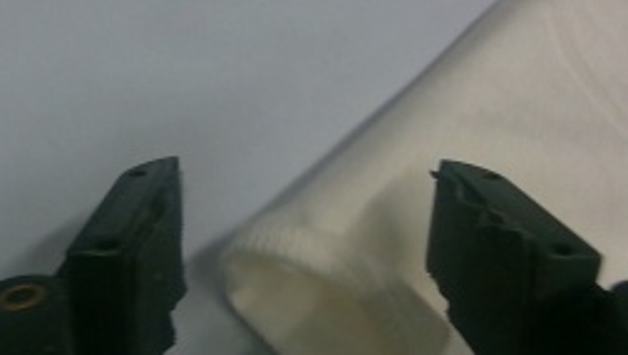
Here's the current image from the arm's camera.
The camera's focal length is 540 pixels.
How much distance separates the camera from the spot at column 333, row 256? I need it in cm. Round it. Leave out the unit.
10

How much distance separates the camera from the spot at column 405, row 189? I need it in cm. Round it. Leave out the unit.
13

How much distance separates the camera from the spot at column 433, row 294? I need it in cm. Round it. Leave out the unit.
11

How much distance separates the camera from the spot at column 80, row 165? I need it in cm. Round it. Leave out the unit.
12

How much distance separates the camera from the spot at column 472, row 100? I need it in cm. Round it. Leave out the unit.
16

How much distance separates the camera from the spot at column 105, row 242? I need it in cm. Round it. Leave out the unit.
7

